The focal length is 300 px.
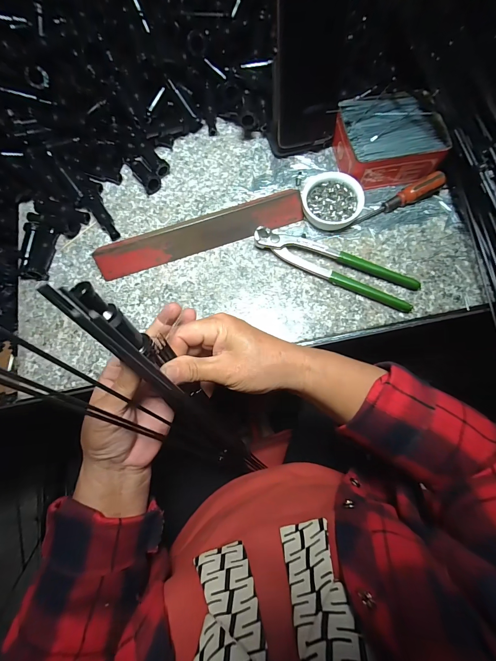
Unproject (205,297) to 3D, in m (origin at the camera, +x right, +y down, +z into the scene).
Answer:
(-0.052, -0.040, 0.360)

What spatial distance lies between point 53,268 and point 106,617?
14.39 inches

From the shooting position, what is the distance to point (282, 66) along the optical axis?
0.332 metres

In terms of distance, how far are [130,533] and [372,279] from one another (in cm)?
36.2

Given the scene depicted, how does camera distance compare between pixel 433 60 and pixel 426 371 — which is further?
pixel 426 371

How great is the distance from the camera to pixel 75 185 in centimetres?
38.2

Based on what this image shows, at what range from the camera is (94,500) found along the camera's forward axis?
0.822 feet

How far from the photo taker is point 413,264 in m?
0.365

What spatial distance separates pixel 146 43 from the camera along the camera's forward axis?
1.292 feet

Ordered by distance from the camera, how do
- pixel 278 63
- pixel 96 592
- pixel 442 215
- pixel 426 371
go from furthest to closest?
pixel 426 371, pixel 442 215, pixel 278 63, pixel 96 592

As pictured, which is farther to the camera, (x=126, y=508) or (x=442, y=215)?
(x=442, y=215)

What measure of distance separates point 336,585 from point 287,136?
459mm

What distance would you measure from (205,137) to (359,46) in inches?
8.97

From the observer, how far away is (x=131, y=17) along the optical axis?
37.3 cm

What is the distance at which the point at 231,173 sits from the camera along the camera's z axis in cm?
40.9

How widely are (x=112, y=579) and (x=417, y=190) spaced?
0.517 metres

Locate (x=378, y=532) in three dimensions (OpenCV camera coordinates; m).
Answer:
(0.095, 0.147, 0.217)

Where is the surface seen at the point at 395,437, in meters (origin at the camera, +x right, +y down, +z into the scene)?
(0.129, 0.094, 0.262)

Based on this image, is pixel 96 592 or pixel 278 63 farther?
pixel 278 63

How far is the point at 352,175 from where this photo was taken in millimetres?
373

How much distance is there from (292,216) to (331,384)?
0.232 m

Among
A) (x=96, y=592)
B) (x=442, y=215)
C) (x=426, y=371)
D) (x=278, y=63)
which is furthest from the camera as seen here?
(x=426, y=371)

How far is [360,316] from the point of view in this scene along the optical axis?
0.349 meters
